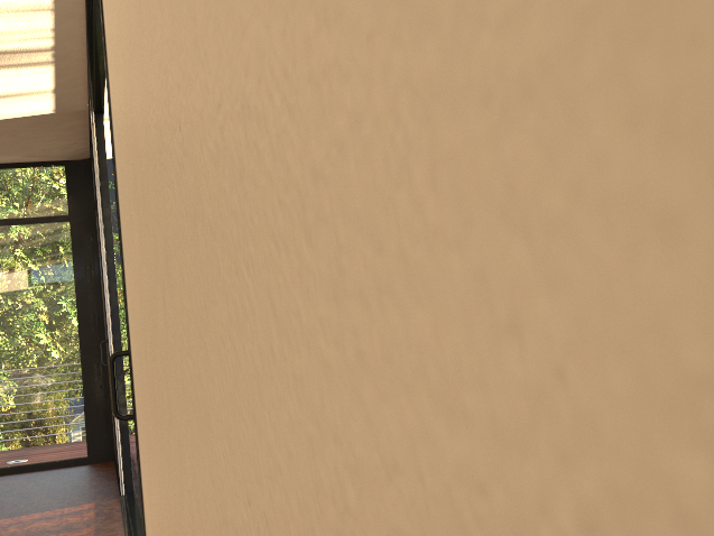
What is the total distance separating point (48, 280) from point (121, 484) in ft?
7.90

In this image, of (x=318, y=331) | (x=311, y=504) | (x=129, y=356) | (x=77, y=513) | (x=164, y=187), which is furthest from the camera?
(x=77, y=513)

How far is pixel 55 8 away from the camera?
4.32 meters

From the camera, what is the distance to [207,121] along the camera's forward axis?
0.38 metres

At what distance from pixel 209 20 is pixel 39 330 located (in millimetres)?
8132

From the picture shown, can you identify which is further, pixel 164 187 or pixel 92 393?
pixel 92 393

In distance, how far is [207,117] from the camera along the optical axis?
14.8 inches

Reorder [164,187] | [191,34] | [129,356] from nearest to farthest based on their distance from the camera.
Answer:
[191,34], [164,187], [129,356]

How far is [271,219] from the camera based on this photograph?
0.26 metres

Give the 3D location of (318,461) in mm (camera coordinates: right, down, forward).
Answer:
(-9, 45, 230)

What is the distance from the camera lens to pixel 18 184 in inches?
319

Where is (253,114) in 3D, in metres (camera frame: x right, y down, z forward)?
(-0.03, -0.04, 0.28)

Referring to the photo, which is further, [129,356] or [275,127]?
[129,356]

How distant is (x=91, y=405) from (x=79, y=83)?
330 centimetres

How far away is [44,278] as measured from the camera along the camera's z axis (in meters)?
8.09

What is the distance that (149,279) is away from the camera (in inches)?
33.0

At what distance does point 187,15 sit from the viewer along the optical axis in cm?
41

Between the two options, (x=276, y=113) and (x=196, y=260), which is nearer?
(x=276, y=113)

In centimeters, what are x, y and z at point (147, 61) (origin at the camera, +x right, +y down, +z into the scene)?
(-14, -14, 66)

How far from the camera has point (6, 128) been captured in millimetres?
6407

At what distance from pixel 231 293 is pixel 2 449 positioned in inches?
323

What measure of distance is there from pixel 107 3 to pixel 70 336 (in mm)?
7179

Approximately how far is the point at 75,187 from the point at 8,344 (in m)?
1.37
